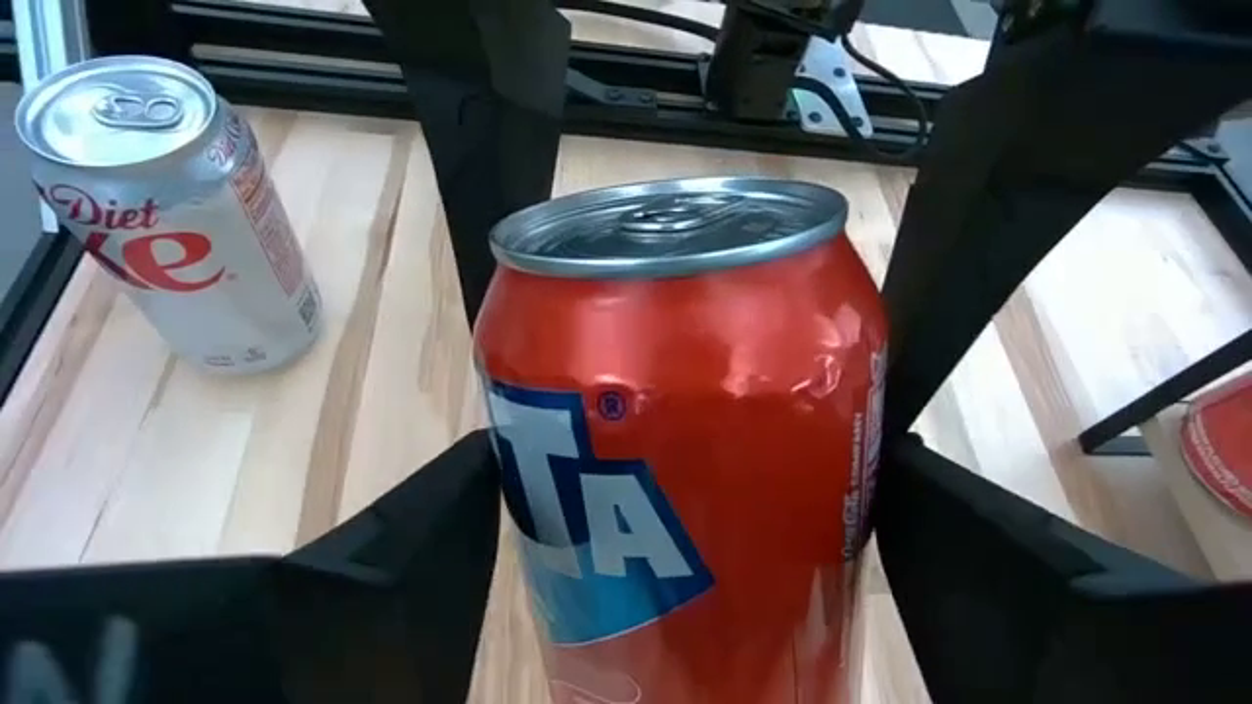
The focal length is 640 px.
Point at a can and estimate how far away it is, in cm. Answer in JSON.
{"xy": [679, 331], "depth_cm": 7.2}
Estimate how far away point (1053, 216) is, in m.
0.086
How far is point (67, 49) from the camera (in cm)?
30.4
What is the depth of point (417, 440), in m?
0.283
